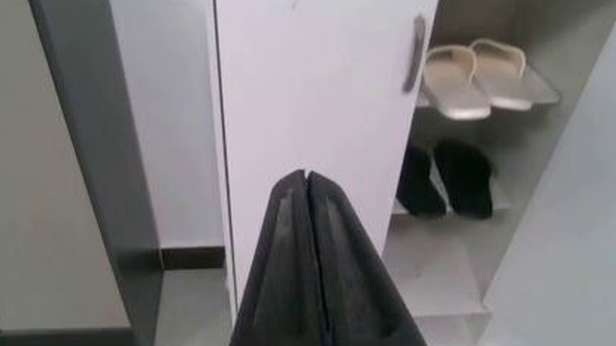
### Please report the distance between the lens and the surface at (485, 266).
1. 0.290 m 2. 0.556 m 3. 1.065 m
3.

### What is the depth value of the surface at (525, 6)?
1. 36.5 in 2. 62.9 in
1.

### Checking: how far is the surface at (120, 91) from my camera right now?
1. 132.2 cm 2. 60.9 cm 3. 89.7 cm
3.

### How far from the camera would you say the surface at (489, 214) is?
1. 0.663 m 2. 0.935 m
2.

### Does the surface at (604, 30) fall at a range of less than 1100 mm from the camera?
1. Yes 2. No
1.

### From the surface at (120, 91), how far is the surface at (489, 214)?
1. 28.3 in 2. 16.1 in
1.

